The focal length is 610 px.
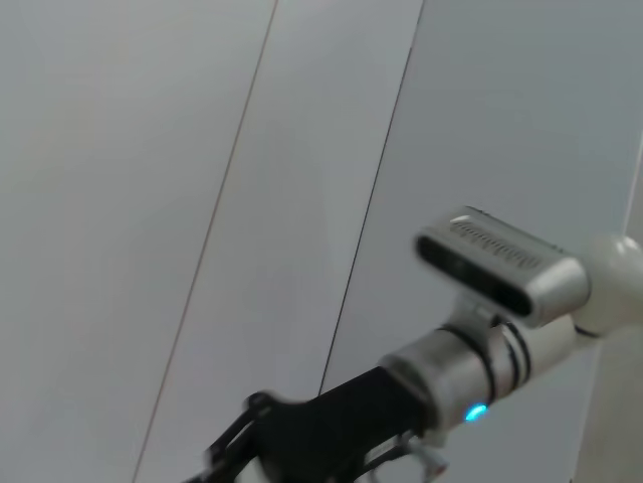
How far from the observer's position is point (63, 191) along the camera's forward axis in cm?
45.1

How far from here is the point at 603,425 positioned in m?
1.63

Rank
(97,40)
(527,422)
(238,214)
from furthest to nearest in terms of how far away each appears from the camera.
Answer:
(527,422)
(238,214)
(97,40)

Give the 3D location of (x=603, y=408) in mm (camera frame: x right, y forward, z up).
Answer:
(763, 1636, -434)

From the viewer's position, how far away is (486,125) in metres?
0.93

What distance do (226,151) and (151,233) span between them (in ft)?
0.40

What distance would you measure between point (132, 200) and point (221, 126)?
13.0 cm

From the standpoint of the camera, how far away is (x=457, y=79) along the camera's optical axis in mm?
958

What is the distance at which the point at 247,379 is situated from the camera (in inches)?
28.47

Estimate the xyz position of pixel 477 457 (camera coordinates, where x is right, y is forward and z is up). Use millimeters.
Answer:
(228, 863, -298)

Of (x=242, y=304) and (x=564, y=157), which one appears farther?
(x=564, y=157)

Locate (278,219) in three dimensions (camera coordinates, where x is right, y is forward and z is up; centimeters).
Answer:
(-4.2, 71.8, 2.9)

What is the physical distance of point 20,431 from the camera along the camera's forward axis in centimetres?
46.4

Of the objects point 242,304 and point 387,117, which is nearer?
point 242,304

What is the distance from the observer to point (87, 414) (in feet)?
1.67

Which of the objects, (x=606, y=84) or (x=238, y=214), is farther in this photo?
(x=606, y=84)

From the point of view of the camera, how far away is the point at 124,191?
0.50 meters

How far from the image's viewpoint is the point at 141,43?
1.609 feet

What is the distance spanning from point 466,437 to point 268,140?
1.670ft

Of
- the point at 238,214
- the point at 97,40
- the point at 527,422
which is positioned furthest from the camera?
the point at 527,422

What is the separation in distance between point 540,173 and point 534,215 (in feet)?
0.21

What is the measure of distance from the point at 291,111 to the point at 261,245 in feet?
0.52

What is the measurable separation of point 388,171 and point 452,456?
42.8 centimetres
